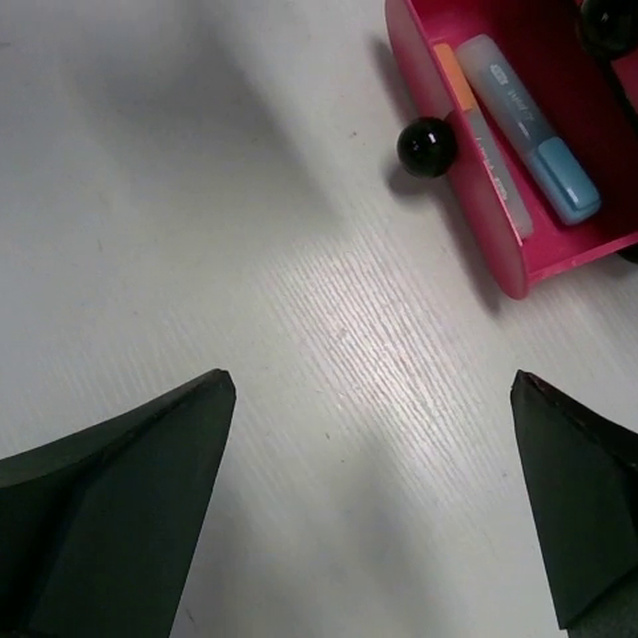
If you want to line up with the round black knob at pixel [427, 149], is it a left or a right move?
right

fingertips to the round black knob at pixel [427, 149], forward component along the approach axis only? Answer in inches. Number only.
5.8

